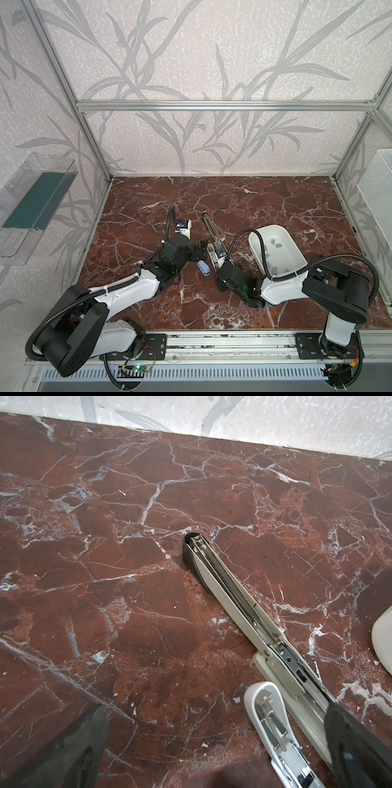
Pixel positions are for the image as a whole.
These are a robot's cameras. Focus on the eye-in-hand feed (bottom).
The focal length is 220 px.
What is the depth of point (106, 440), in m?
0.337
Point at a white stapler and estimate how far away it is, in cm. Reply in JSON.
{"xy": [269, 711], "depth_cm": 17.0}
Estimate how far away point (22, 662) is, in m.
0.173
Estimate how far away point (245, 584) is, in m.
0.261
